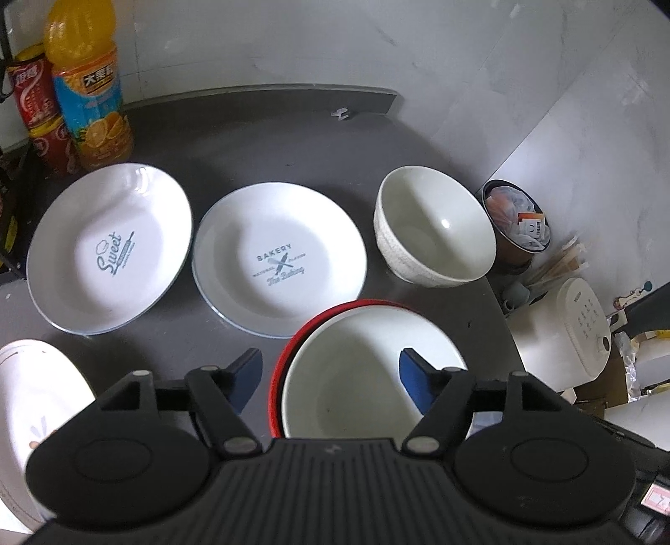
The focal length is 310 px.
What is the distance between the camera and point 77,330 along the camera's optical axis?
0.215 metres

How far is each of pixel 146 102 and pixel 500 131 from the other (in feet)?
2.766

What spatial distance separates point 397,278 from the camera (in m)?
0.373

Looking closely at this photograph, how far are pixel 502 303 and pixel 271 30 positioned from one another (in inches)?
30.87

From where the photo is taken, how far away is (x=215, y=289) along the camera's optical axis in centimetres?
28.4

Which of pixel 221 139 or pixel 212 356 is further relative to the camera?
pixel 221 139

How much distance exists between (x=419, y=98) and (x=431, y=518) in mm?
659

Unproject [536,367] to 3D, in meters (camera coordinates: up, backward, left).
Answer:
(-0.175, -0.512, -0.411)

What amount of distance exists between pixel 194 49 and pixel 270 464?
0.457 metres

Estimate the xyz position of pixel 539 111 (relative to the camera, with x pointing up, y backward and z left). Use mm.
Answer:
(488, -656, -602)

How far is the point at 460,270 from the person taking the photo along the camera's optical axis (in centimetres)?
36.2

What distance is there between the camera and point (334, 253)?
34.8 centimetres

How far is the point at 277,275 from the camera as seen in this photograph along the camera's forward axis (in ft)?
1.071

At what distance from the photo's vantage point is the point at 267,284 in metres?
0.319

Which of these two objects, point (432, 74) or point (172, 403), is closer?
point (172, 403)

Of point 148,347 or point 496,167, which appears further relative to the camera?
point 496,167

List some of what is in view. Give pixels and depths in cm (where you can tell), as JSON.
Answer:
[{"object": "dark counter", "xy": [176, 340], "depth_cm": 27.5}, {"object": "red bowl", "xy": [289, 352], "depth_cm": 22.0}, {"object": "deep white bowl", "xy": [435, 226], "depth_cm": 40.6}, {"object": "floral plate", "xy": [33, 402]}, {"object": "wide white bowl", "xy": [369, 369], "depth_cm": 28.6}, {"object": "orange drink bottle", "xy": [87, 92]}]

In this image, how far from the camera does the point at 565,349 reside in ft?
1.464
